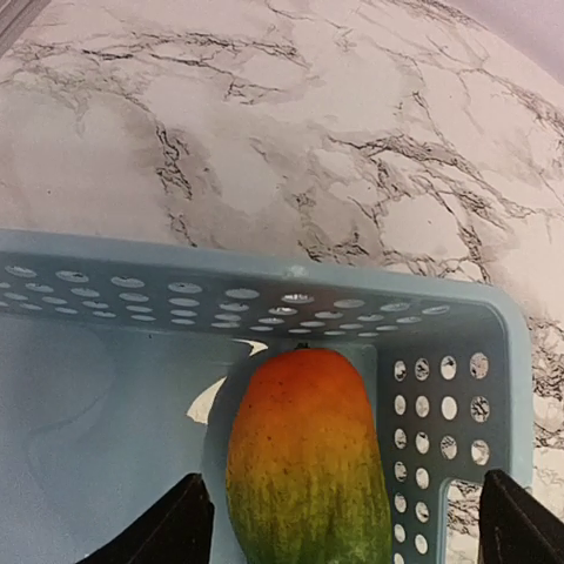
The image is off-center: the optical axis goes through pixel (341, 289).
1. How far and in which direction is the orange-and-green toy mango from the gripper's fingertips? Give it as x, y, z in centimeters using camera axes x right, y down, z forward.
[-1.2, -0.1, 2.1]
